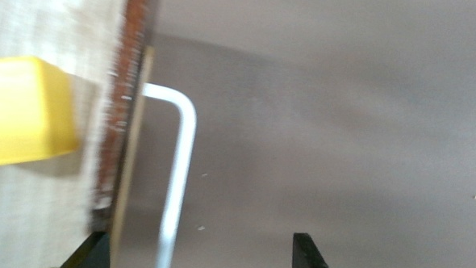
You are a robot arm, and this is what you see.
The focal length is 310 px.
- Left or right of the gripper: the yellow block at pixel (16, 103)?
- Looks like left.
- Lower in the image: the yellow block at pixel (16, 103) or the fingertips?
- The fingertips are lower in the image.
